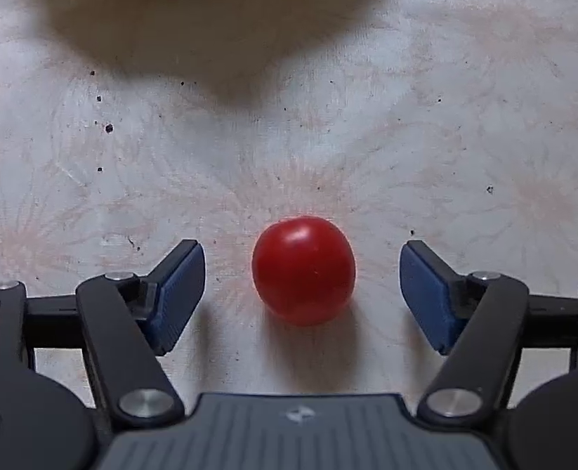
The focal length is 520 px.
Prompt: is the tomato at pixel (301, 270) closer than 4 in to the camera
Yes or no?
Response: no

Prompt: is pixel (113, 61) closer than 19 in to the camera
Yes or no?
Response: yes

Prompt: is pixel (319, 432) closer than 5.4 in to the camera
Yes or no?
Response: yes

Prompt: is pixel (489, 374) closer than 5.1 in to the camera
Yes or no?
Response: yes

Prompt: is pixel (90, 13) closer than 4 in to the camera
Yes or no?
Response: no

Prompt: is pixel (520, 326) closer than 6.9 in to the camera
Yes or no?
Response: yes

